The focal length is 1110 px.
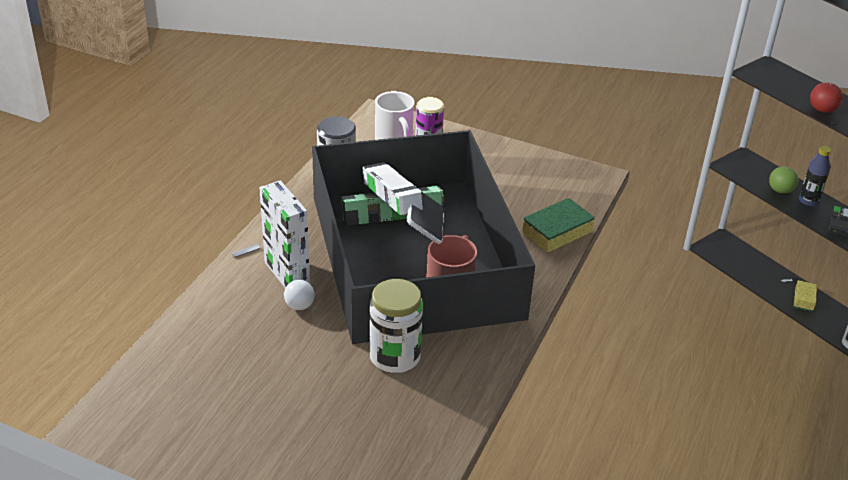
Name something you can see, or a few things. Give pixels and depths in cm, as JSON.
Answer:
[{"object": "mug", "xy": [393, 115], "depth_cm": 218.4}, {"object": "box", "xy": [392, 187], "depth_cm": 191.4}]

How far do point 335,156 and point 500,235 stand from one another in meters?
0.34

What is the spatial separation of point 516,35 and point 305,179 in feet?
7.67

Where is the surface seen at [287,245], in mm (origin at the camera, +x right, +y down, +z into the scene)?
(-224, 9, 1824)

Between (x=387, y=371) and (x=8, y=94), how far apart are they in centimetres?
264.7

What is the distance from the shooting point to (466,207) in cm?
209.4

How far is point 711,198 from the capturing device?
3.70 m

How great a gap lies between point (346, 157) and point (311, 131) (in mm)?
1901

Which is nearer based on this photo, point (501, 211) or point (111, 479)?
point (111, 479)

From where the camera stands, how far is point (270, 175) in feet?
12.18

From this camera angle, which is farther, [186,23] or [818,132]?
[186,23]

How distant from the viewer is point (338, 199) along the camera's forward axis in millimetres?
2098

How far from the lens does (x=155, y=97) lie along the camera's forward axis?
4.06m

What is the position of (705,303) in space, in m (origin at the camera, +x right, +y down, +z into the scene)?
(0.834, 0.188, 3.292)

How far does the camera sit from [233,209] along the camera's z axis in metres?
3.56

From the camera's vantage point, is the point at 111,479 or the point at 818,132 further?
the point at 818,132

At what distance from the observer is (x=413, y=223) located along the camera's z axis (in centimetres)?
182.7

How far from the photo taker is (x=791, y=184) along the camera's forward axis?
3.15 meters
